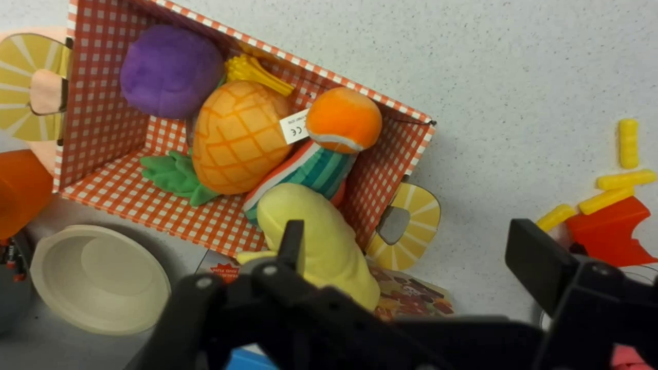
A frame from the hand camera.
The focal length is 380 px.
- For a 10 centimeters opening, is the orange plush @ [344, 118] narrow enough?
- yes
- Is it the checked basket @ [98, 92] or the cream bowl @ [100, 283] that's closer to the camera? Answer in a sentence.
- Of the checked basket @ [98, 92] and the cream bowl @ [100, 283], the one in front from the camera's view is the checked basket.
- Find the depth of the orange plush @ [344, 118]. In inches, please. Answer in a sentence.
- The z-distance from the camera to the orange plush @ [344, 118] is 9.6 inches.
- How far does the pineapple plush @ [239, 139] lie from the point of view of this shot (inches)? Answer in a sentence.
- Seen from the camera, the pineapple plush @ [239, 139] lies at a depth of 11.1 inches.
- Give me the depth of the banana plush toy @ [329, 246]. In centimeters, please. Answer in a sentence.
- The depth of the banana plush toy @ [329, 246] is 26.8 centimeters.
